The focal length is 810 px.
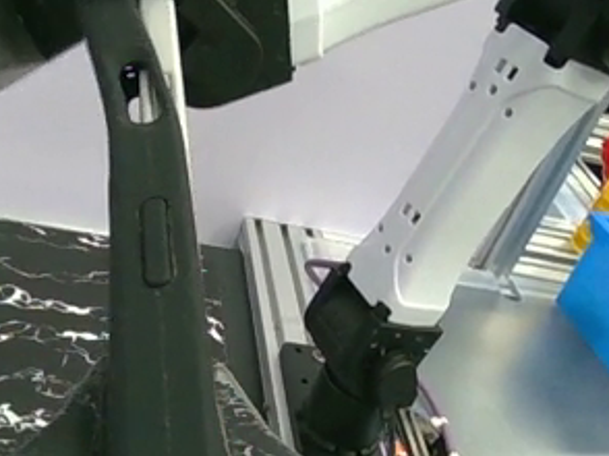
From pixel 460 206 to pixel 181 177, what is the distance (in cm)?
42.1

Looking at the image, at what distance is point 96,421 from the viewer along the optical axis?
0.104 metres

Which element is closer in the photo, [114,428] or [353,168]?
[114,428]

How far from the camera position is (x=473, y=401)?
2.485ft

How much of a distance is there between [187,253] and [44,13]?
0.154 metres

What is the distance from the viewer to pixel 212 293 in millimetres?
783

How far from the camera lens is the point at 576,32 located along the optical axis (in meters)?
0.461

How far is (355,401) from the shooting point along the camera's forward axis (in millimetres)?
596

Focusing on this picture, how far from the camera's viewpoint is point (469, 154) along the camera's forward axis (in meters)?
0.510

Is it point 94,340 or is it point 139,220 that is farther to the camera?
point 94,340

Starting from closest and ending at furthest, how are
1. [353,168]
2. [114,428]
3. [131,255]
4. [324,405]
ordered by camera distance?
[114,428]
[131,255]
[324,405]
[353,168]

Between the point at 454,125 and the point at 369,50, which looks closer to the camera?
the point at 454,125

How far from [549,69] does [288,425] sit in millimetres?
328

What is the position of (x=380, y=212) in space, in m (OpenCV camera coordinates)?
(0.082, -0.016, 0.936)

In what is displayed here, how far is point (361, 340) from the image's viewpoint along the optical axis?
0.557 m

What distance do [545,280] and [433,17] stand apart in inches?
13.98

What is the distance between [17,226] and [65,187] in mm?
88

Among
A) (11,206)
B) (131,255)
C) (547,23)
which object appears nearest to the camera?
(131,255)

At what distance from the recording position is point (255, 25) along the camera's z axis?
13.86 inches

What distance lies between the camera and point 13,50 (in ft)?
0.629

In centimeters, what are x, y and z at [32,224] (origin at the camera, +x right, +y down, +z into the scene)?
(-26.8, -0.4, 77.1)

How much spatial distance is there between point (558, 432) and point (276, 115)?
1.329 feet

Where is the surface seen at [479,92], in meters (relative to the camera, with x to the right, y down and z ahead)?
(0.103, -0.080, 0.510)
